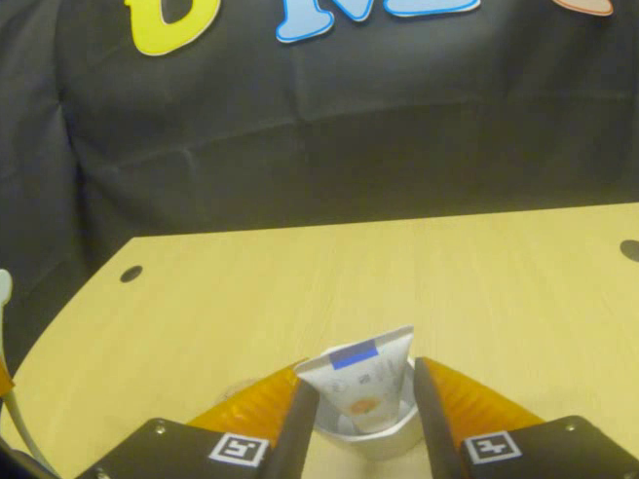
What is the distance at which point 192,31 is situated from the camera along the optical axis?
0.460m

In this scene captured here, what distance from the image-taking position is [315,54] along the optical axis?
1.409ft

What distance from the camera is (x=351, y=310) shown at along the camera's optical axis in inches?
12.76

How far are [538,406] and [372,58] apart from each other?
52.0cm

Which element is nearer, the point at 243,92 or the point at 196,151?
the point at 243,92

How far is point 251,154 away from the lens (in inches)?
22.27

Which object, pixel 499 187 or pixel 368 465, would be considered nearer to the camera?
pixel 368 465

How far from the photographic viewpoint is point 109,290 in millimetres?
459

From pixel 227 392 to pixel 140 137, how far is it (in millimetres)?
661

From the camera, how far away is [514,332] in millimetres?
241

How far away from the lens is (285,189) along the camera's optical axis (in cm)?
58.3

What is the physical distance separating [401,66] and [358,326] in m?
0.407

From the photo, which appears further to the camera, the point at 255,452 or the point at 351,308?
the point at 351,308

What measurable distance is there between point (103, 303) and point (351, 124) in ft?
1.699

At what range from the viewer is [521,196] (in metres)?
0.447

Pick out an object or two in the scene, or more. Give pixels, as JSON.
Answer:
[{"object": "toothbrush", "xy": [0, 292]}, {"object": "cup", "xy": [369, 441]}, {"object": "toothpaste tube", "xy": [360, 386]}]

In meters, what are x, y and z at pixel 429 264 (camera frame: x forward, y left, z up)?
(0.363, -0.129, -0.032)

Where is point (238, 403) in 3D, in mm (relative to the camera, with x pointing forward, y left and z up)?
(102, 32, -68)
